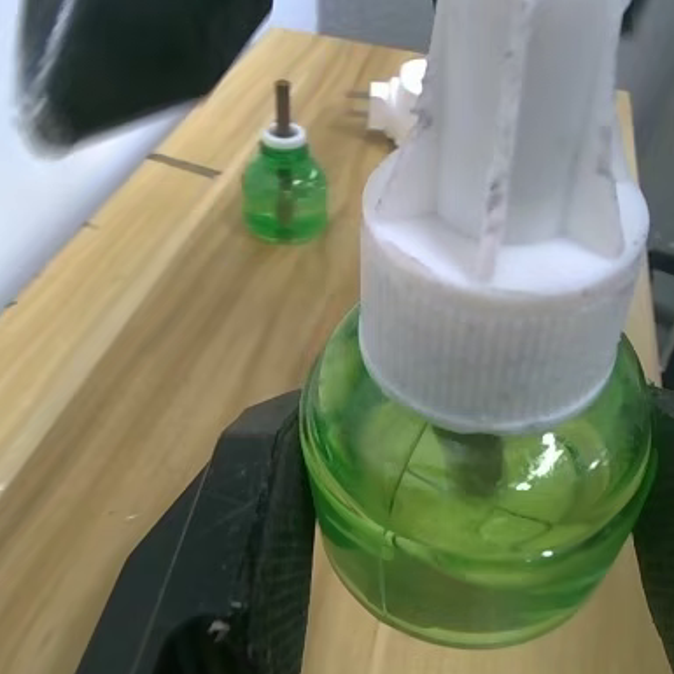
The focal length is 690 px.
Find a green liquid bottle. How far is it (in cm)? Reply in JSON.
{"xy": [457, 508], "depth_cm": 6.9}
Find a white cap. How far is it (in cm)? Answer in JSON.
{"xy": [505, 226], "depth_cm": 5.6}
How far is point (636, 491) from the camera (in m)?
0.075
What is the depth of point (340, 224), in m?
0.362
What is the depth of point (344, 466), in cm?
7.4
